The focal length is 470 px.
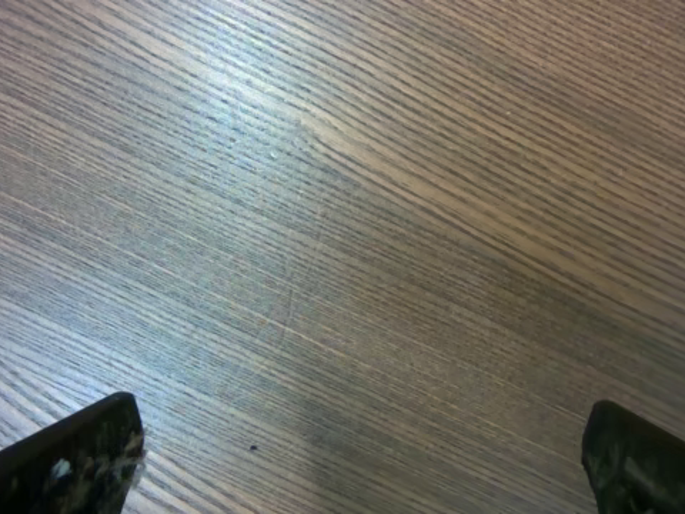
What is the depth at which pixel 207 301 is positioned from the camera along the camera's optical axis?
6.57 inches

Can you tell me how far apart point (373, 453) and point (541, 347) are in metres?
0.069

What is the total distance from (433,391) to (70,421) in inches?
4.38

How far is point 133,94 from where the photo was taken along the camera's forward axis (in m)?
0.166

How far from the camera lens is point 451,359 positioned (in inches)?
6.14

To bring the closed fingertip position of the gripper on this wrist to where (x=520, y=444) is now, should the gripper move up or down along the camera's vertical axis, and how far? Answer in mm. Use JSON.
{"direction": "down", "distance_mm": 30}

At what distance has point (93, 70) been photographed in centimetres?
16.7

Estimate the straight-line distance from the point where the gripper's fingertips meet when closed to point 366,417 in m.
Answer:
0.070

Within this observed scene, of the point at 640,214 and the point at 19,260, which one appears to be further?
the point at 19,260

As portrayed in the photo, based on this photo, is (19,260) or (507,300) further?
(19,260)

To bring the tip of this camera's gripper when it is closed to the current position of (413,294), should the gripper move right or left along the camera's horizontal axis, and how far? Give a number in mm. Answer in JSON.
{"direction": "right", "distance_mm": 20}

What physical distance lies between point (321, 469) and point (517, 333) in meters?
0.084

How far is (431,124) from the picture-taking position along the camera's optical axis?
0.152 meters

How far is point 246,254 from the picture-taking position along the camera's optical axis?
0.538 ft

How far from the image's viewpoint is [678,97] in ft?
0.459

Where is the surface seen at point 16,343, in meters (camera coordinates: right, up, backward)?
(-0.122, -0.032, -0.179)

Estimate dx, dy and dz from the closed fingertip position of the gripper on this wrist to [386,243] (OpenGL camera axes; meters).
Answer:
(0.010, 0.039, -0.062)

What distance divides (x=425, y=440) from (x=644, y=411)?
74 mm

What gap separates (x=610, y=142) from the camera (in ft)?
0.472

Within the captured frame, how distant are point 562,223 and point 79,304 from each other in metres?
0.173

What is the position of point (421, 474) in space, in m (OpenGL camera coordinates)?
(0.028, -0.076, -0.160)

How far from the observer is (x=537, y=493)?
155 millimetres

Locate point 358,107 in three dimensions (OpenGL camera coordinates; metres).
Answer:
(0.006, 0.050, -0.155)

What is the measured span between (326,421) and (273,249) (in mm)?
64
